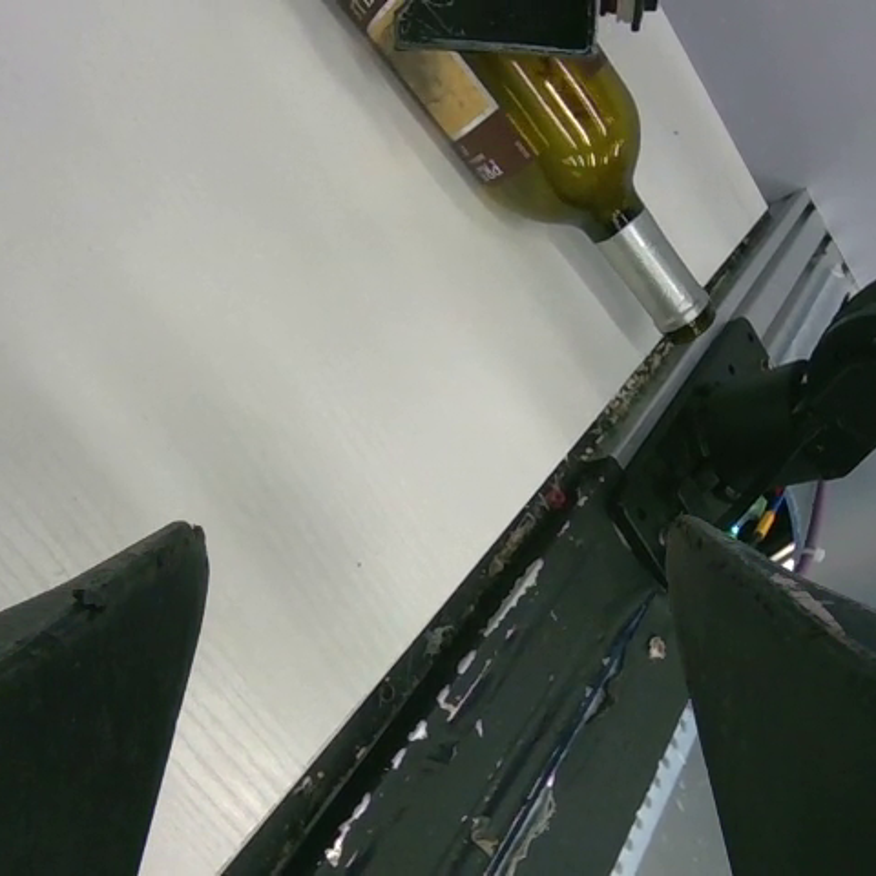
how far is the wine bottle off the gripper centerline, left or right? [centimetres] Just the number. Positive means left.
-4
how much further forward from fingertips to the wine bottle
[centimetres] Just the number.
24
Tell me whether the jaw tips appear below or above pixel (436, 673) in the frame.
above
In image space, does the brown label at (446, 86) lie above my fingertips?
yes
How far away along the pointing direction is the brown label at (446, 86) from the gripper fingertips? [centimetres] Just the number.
25
